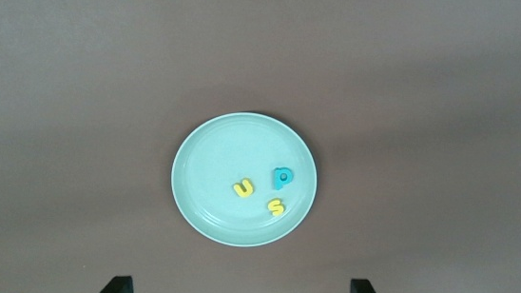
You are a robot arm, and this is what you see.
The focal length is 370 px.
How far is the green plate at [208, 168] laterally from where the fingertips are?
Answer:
7.1 cm left
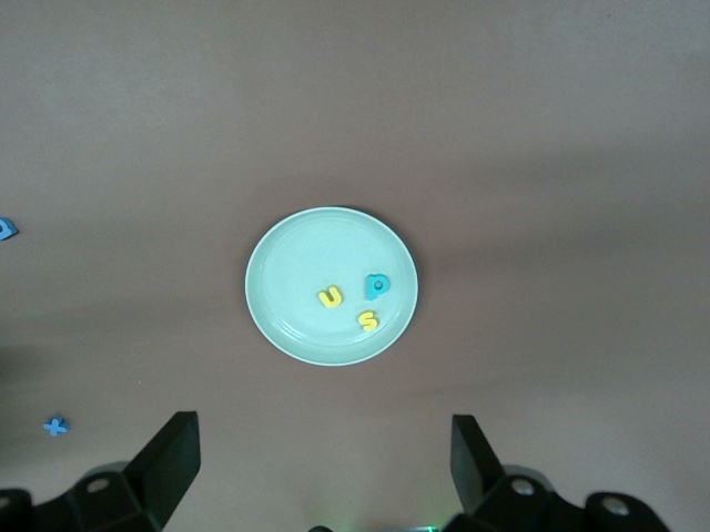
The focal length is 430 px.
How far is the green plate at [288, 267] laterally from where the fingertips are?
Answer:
6.6 cm left
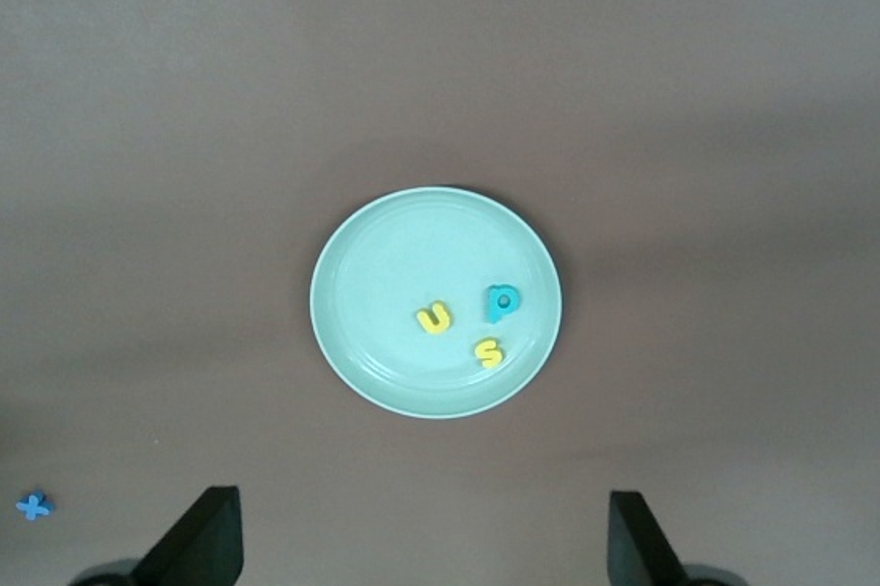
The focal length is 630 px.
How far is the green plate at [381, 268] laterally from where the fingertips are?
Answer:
5.8 cm left
